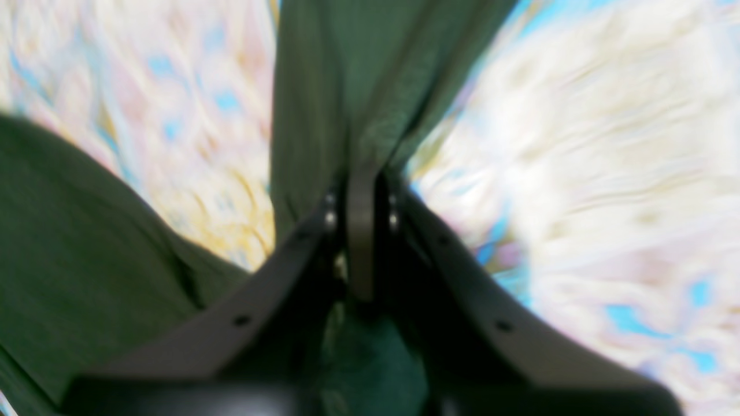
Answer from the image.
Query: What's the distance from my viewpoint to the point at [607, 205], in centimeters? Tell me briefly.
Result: Looking through the camera, the point at [607, 205] is about 12.9 cm away.
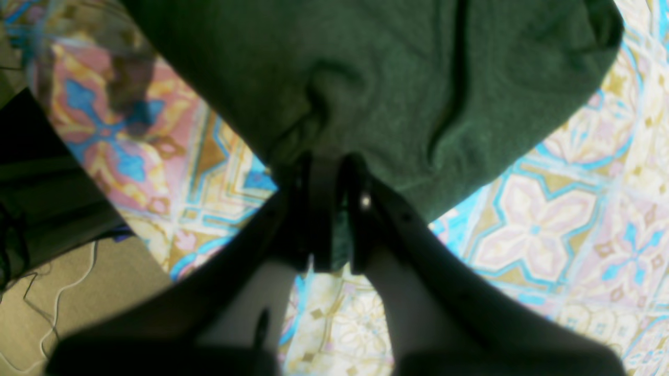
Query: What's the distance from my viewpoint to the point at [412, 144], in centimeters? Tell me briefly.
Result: Looking through the camera, the point at [412, 144] is about 15.5 cm away.
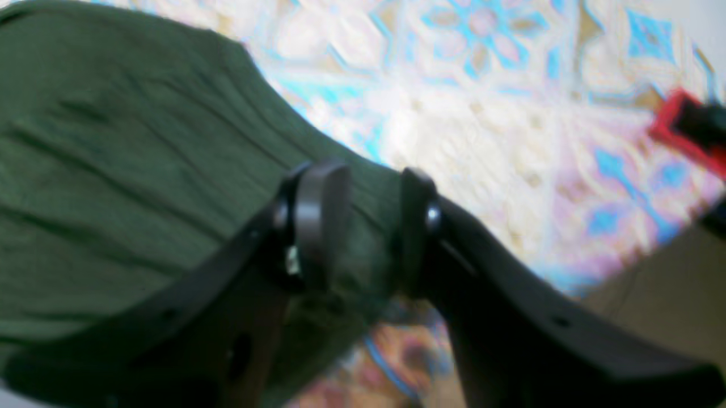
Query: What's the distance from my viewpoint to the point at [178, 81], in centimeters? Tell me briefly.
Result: Looking through the camera, the point at [178, 81] is about 20.6 cm away.
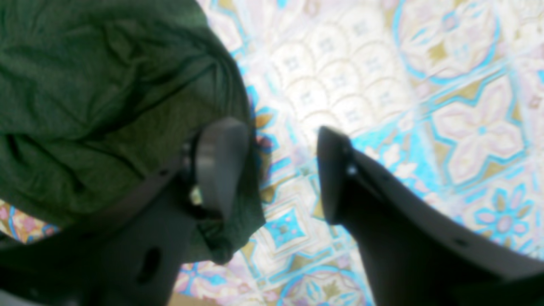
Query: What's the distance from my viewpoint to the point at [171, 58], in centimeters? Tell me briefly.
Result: Looking through the camera, the point at [171, 58] is about 16.5 cm away.
